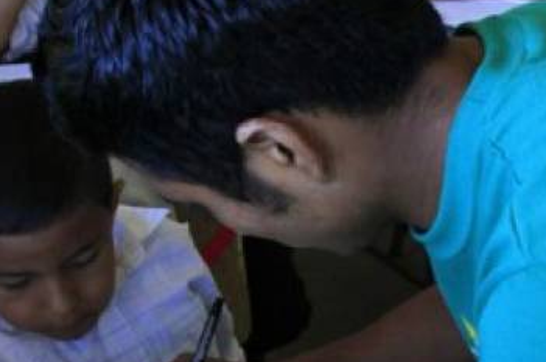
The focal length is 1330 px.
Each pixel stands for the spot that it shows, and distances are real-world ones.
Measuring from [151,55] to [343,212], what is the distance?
186 mm

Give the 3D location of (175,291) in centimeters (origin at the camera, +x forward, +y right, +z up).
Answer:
(150, -11, -12)

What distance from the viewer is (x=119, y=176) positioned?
1702mm

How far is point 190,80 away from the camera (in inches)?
34.8

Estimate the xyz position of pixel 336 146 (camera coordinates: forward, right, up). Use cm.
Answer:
(92, 4, 2)

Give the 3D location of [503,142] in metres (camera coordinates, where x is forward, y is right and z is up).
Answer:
(0.87, 0.15, 0.03)

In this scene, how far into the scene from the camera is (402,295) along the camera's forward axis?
114 inches

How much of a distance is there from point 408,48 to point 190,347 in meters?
0.68

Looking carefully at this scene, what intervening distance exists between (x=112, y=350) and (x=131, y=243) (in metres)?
0.14

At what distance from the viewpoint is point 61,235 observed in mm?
1421

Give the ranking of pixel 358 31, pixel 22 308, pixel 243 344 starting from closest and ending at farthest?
pixel 358 31
pixel 22 308
pixel 243 344

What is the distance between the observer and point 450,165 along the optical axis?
2.97 ft

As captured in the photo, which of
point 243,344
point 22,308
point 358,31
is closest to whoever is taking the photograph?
point 358,31

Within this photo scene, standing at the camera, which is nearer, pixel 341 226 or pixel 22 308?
pixel 341 226

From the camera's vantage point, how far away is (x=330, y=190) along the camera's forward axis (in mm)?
940

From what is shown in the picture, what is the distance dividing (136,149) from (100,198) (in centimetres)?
52

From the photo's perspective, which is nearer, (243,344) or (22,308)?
(22,308)

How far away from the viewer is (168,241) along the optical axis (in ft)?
5.01

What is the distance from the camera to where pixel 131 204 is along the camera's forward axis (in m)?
1.75

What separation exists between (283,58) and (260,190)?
11 cm

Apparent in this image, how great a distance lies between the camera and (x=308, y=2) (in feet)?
2.91
